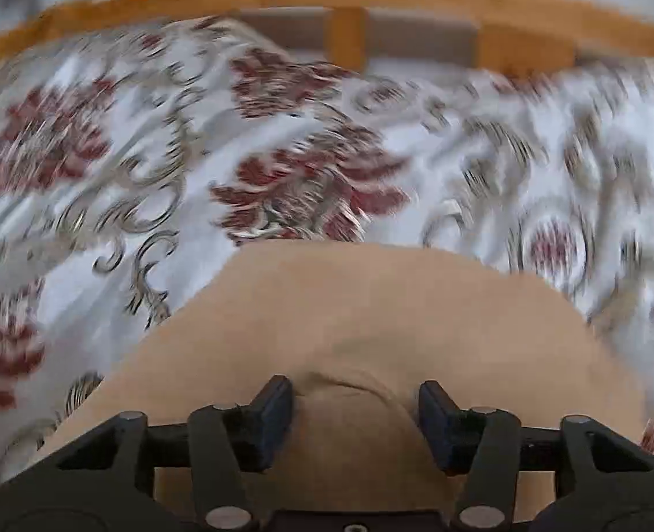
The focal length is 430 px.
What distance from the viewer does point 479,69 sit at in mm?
471

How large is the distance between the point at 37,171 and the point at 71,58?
18.2cm

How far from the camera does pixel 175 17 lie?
0.546m

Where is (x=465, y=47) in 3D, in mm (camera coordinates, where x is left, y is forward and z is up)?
(-169, 477, 277)

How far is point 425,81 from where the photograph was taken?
18.41 inches

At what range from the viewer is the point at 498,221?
0.291 meters

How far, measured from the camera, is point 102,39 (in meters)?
0.481

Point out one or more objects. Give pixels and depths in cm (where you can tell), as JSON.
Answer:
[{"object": "tan garment", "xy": [380, 307]}, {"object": "wooden bed rail", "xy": [351, 0], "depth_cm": 47.6}]

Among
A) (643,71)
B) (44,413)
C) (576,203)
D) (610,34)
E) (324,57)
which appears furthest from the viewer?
(324,57)

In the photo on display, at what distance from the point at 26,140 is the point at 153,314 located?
1.015 feet

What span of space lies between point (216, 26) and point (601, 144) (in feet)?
1.638

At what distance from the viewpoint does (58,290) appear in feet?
0.924

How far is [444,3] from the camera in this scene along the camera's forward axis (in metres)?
0.440

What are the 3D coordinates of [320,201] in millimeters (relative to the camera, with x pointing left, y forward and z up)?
(5, 328, 49)

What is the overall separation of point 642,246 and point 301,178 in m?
0.264

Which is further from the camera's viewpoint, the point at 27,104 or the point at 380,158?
the point at 27,104

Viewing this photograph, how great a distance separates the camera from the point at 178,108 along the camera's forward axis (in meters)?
0.475

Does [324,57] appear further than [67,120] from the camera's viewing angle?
Yes
